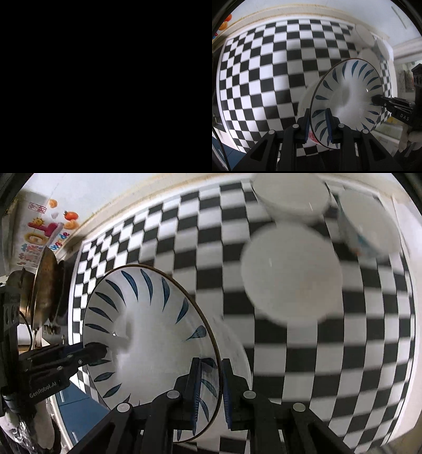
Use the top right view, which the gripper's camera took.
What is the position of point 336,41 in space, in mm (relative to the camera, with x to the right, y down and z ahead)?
(68, -169, 247)

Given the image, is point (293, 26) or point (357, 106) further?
point (293, 26)

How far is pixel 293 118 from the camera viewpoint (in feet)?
0.68

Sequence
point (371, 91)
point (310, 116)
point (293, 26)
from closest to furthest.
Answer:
1. point (310, 116)
2. point (371, 91)
3. point (293, 26)

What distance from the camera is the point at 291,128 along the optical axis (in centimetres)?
7.1

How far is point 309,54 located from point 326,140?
222mm

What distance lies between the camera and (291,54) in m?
0.21

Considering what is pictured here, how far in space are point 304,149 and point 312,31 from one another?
0.40 metres

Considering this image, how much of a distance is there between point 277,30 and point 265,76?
16.4 cm

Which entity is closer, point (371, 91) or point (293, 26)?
point (371, 91)

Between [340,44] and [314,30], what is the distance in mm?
107

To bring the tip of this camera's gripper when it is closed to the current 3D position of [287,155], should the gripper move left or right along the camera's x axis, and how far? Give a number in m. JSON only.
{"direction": "left", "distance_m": 0.021}

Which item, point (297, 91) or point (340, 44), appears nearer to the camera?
point (297, 91)

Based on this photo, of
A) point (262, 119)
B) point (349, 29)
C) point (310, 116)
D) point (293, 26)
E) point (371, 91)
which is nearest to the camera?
point (310, 116)

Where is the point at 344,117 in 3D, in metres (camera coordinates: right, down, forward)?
(0.054, 0.056, 0.148)

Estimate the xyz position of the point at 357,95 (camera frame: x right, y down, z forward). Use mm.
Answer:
(85, 14, 155)

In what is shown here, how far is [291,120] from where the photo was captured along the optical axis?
20.4 cm

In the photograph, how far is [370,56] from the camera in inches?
8.49

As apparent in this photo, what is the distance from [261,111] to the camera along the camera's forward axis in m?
0.18

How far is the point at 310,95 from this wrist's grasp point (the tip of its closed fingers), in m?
0.05

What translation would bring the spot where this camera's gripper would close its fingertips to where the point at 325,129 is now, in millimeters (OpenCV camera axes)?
(14, 35, -5)

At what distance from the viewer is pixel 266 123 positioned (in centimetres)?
18.4

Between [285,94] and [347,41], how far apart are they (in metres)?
0.29

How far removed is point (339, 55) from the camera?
248mm

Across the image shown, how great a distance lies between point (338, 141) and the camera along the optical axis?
6.3 cm

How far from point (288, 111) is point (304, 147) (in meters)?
0.14

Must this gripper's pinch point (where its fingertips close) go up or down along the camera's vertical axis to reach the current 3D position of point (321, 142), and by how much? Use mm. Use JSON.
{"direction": "down", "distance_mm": 53}
